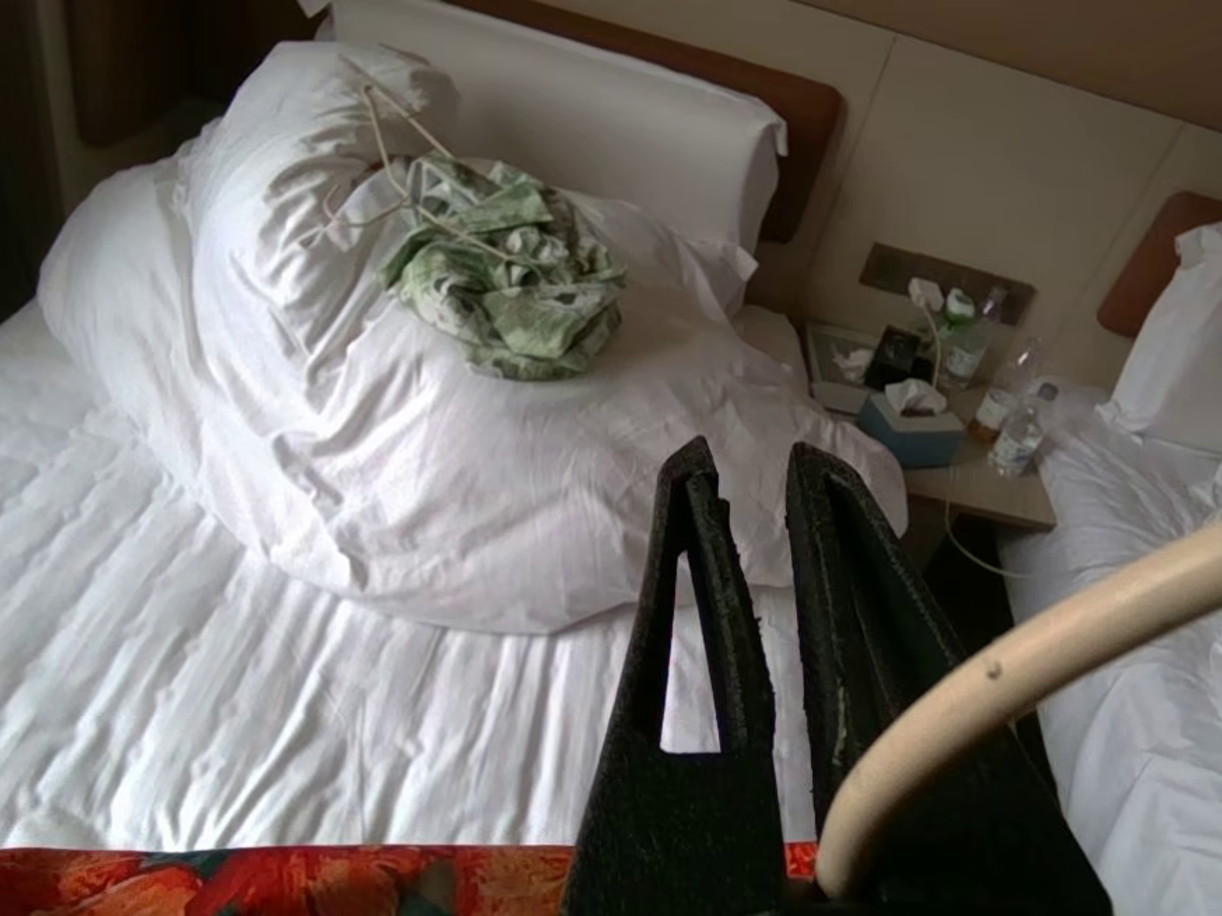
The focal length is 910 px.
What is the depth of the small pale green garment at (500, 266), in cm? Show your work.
True span ≈ 28.7 cm
Endpoints: (407, 183), (598, 353)
Span in the image = √((598 - 407)² + (353 - 183)²) = 256 px
Distance from the camera = focal length × true span / span in the image = 910 × 28.7 / 256 = 102.0 cm
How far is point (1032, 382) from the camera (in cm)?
181.7
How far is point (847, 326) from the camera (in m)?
1.860
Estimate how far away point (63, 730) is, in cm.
84.3
